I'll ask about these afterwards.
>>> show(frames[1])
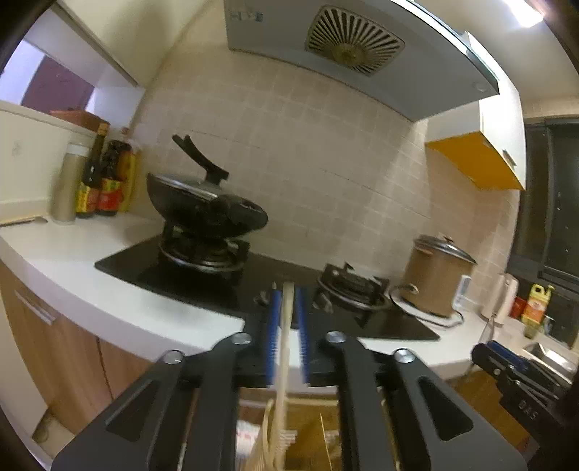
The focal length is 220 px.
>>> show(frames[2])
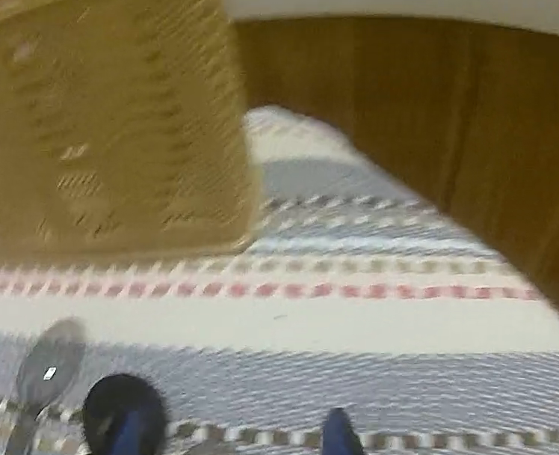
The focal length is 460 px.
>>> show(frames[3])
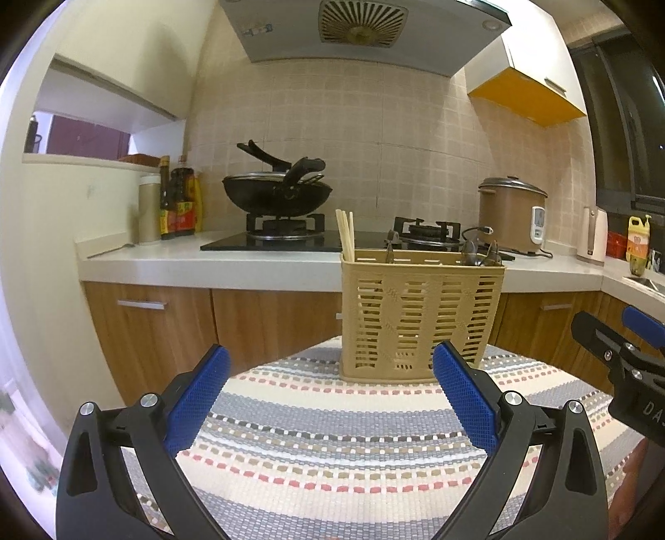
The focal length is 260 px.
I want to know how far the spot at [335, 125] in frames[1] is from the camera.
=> 779 mm
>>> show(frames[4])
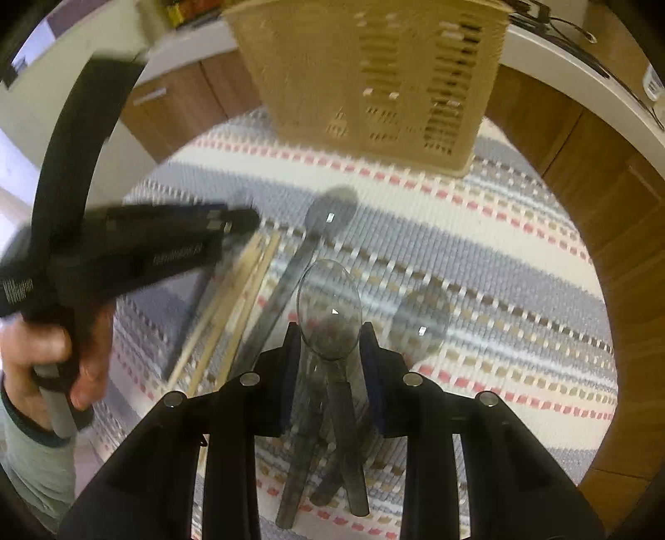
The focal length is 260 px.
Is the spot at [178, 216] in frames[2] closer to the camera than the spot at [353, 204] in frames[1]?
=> Yes
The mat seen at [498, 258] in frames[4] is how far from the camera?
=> 154 mm
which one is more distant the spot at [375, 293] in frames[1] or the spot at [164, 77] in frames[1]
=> The spot at [164, 77] in frames[1]
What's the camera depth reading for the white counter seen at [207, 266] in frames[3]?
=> 401 mm
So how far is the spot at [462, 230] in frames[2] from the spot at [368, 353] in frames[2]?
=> 88 mm
